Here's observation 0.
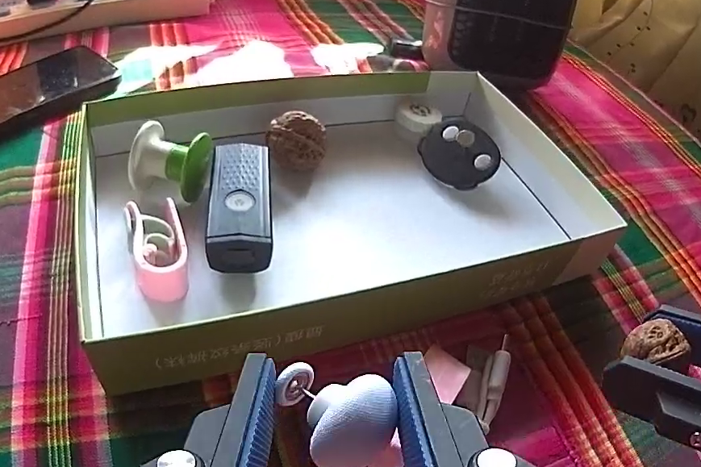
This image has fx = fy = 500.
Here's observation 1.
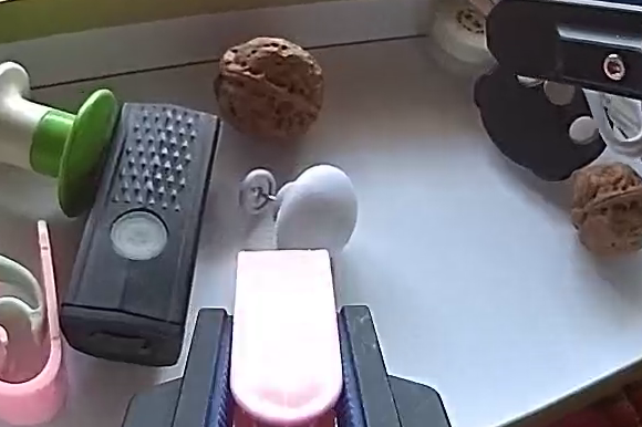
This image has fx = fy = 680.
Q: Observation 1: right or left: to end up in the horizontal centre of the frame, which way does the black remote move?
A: right
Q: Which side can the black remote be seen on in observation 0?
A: left
